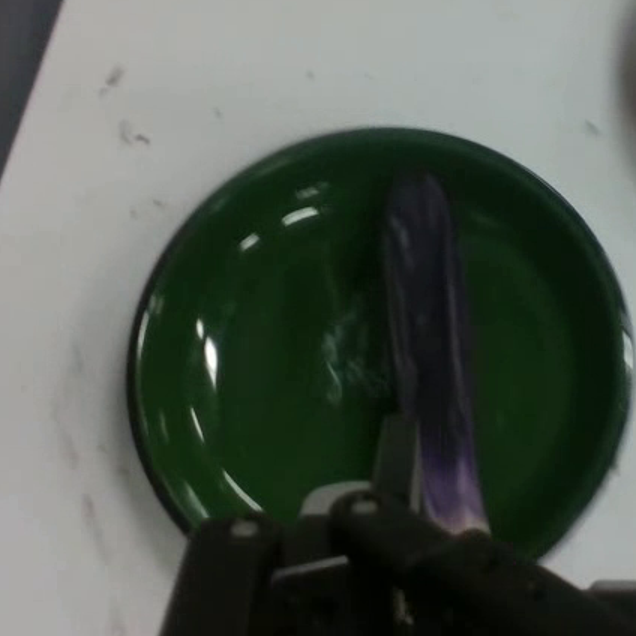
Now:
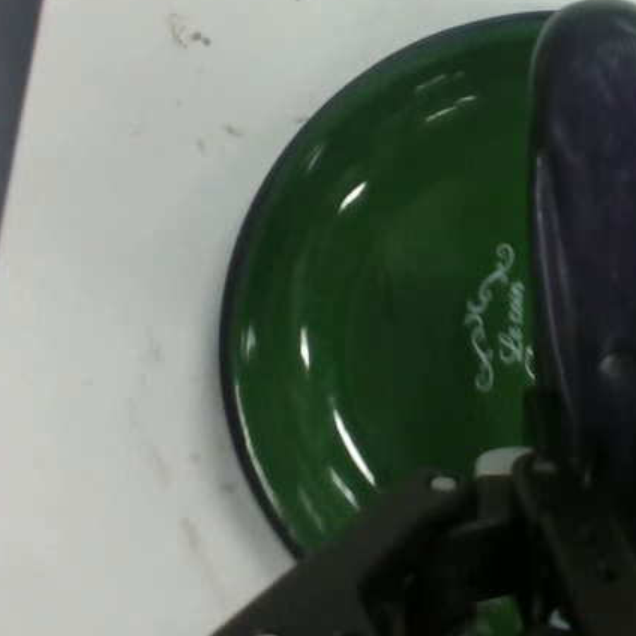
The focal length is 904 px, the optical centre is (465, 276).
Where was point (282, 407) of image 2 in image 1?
[173, 403]
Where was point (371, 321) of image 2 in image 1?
[250, 346]
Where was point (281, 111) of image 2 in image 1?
[197, 193]
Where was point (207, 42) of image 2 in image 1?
[147, 142]
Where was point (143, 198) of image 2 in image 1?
[83, 250]
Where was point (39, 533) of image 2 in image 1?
out of view
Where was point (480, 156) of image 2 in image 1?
[343, 229]
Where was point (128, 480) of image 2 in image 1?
[44, 463]
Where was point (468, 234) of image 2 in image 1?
[330, 285]
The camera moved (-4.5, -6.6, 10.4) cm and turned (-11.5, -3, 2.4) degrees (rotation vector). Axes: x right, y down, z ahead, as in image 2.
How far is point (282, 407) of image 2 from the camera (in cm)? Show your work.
In image 1: (173, 403)
Lens distortion: small
With the camera's turn undone = (173, 403) rotated by (11.5, 3, -2.4) degrees = (229, 231)
Shift in y = 231 − 407 = -176 px
Pixels from centre = 231 − 276 = -45 px
Depth = (focal length × move down − pixels from centre × move ahead) / shift = (904 × (-6.6) − (-45) × 10.4) / (-176) = (-5966.4 − (-468)) / (-176) = -5498.4 / (-176) = 31.2 cm
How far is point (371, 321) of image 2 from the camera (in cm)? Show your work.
In image 1: (250, 346)
Lens distortion: small
With the camera's turn undone = (250, 346) rotated by (11.5, 3, -2.4) degrees = (298, 172)
Shift in y = 172 − 321 = -149 px
Pixels from centre = 172 − 276 = -104 px
Depth = (focal length × move down − pixels from centre × move ahead) / shift = (904 × (-6.6) − (-104) × 10.4) / (-149) = (-5966.4 − (-1081.6)) / (-149) = -4884.8 / (-149) = 32.8 cm
